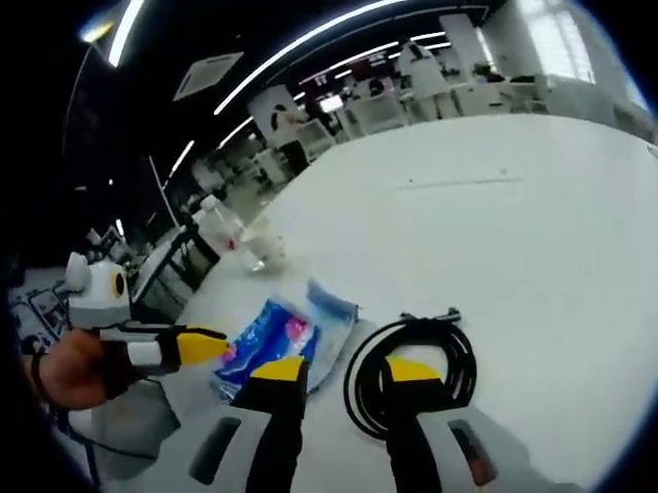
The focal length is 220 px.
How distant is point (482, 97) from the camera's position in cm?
177.2

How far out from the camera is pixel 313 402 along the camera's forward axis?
0.608 ft

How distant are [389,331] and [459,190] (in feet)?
0.90

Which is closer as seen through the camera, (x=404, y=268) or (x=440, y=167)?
(x=404, y=268)

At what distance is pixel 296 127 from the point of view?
2.44 m

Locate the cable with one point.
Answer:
(458, 344)

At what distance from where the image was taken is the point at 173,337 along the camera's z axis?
14.8 cm

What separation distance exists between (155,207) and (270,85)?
4589mm

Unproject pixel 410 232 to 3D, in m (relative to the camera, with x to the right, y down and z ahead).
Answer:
(0.105, -0.036, 0.308)

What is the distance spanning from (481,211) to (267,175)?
405.0 centimetres

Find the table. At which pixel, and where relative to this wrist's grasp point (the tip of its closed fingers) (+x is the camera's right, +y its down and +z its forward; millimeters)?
(514, 235), offset (214, -82, 85)

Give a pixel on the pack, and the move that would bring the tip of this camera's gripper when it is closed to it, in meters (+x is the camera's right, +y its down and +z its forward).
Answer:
(278, 339), offset (-0.083, 0.043, 0.112)

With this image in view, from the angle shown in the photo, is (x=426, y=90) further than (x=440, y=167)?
Yes

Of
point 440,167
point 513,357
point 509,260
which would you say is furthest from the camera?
point 440,167

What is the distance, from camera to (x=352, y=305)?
0.22 m

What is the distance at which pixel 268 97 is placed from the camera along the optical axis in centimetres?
353.5

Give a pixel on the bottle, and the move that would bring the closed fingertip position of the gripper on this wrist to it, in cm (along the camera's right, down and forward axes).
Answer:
(218,231), offset (-23.8, -10.3, 23.6)

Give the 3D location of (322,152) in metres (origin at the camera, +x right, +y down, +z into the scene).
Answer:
(-0.214, -1.350, 2.588)

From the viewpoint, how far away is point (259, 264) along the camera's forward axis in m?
0.42

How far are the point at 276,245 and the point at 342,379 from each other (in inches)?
9.80

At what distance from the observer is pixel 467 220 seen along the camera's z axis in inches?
10.67
